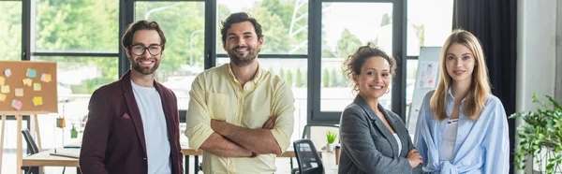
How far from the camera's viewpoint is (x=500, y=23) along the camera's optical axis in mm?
6387

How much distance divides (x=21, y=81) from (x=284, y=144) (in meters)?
4.51

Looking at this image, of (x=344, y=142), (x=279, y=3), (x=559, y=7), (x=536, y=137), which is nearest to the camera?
(x=344, y=142)

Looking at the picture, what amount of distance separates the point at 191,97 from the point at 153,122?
21cm

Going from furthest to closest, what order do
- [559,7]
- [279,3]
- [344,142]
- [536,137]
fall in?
1. [279,3]
2. [559,7]
3. [536,137]
4. [344,142]

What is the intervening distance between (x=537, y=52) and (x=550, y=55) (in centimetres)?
13

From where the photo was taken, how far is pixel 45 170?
6.71m

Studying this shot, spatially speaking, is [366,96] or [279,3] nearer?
[366,96]

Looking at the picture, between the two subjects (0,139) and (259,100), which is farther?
(0,139)

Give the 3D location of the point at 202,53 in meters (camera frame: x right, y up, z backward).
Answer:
(-0.92, 0.39, -7.03)

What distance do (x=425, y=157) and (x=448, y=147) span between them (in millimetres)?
159

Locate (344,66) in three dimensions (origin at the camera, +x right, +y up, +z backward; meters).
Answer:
(0.28, 0.09, -2.69)

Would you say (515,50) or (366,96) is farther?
(515,50)

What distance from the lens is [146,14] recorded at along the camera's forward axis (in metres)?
7.05

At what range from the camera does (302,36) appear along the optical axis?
23.0 ft

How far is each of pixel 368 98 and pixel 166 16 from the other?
4.88m

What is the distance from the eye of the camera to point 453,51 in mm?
2709

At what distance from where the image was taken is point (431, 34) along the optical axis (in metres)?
6.96

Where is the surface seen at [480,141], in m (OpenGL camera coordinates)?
(0.88, -0.24, -2.63)

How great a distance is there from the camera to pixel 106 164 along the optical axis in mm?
2516

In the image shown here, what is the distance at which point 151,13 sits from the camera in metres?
7.05

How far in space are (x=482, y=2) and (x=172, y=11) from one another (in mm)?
3508

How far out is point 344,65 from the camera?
269cm
